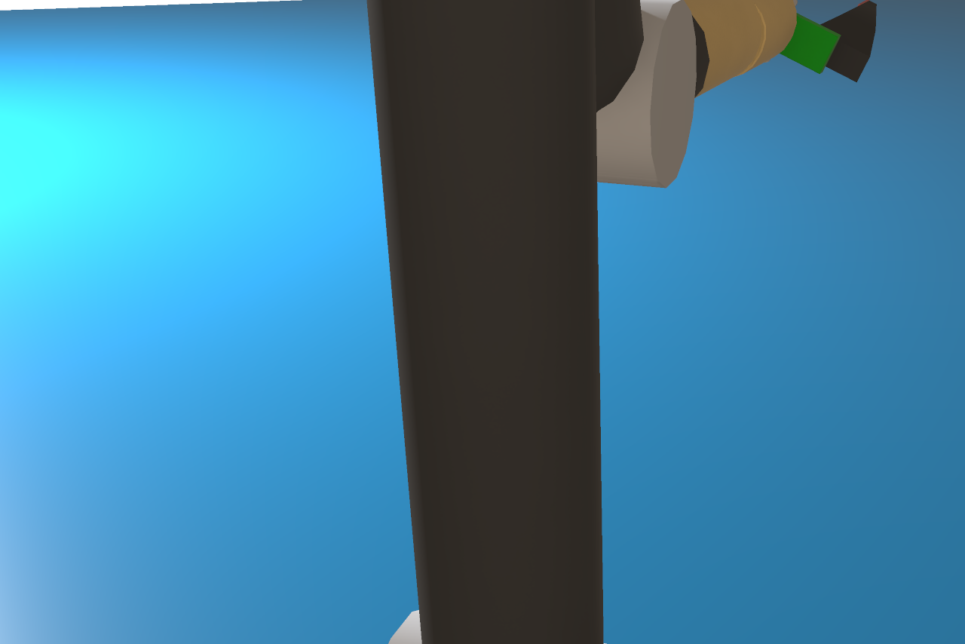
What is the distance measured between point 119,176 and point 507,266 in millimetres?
1283

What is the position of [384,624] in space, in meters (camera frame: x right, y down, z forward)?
(-0.048, 0.148, 0.678)

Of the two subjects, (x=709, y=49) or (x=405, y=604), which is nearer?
(x=709, y=49)

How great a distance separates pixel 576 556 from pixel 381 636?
0.333 m

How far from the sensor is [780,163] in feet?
5.056

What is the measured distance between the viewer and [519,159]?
302mm

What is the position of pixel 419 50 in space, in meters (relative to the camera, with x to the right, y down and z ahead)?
(-0.013, -0.058, 0.294)

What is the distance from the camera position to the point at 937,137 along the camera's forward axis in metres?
1.650

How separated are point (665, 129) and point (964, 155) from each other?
3.883 feet

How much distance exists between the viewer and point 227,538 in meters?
0.759

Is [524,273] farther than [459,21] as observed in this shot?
Yes

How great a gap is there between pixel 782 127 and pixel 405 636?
1.406 meters

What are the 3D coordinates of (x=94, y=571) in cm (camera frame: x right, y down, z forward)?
(-20.4, 13.2, 72.8)

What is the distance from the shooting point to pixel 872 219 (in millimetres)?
1330

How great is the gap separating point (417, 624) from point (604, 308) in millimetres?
711

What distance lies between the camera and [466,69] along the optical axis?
0.961 ft

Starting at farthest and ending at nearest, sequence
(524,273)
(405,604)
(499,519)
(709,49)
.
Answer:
(405,604) → (709,49) → (499,519) → (524,273)

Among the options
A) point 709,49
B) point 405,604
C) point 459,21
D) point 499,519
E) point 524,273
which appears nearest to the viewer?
point 459,21

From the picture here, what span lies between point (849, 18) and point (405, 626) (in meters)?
0.442

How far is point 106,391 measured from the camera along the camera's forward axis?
3.131ft

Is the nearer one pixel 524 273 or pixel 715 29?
pixel 524 273

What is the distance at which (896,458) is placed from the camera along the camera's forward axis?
0.843 meters

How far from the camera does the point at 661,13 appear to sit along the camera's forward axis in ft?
1.559
